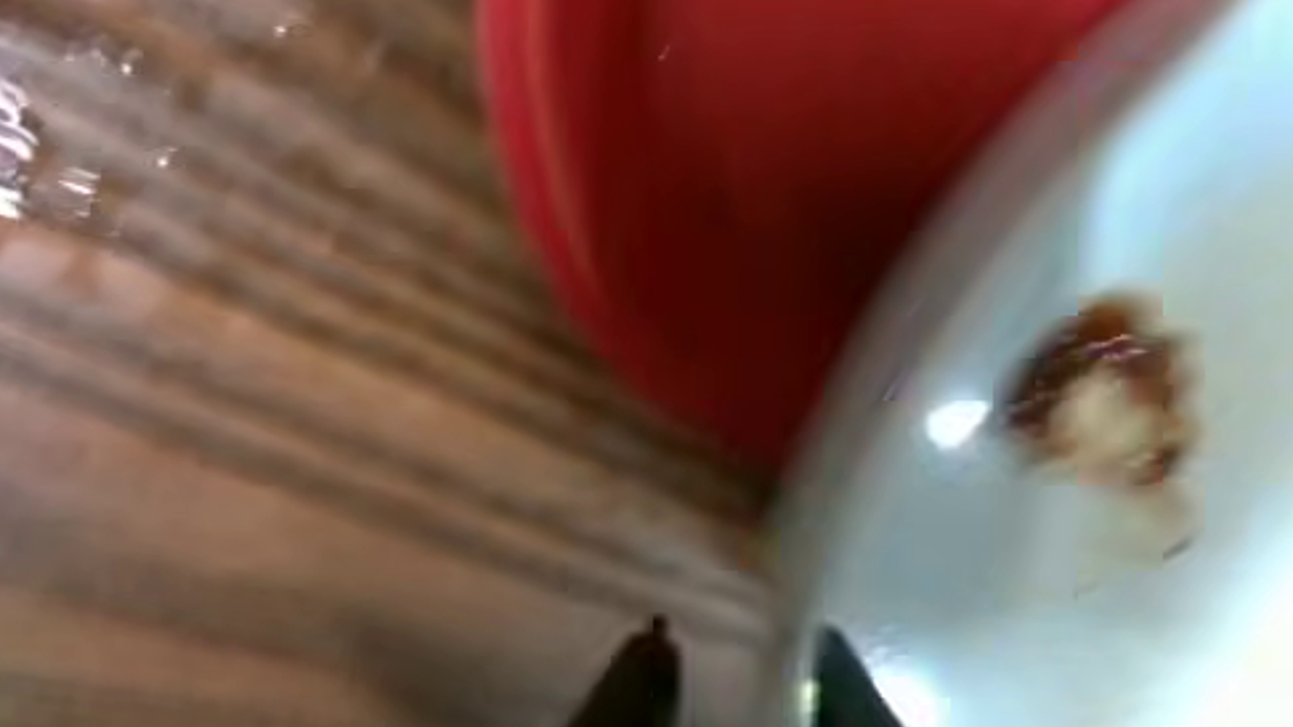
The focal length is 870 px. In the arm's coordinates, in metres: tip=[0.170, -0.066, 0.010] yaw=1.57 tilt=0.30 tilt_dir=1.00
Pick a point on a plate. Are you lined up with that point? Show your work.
Plate: at (1270, 425)
Where the gripper would land: (687, 520)
Offset right in the picture ≈ 0.084 m
Offset up in the picture ≈ 0.005 m
Picture right, in the arm's axes = (cos(yaw), sin(yaw)) = (cos(1.57), sin(1.57)) = (0.001, 1.000)
Picture up, in the arm's axes = (-sin(yaw), cos(yaw)) = (-1.000, 0.001)
Move = offset right × picture right + offset up × picture up = 0.084 × (0.001, 1.000) + 0.005 × (-1.000, 0.001) = (-0.005, 0.084) m
New position = tip + move = (0.170, -0.066) + (-0.005, 0.084) = (0.165, 0.018) m
Length of the move = √((-0.005)² + 0.084²) = 0.084 m
Lined up (within 0.02 m)? 0.084 ≥ 0.02, so no
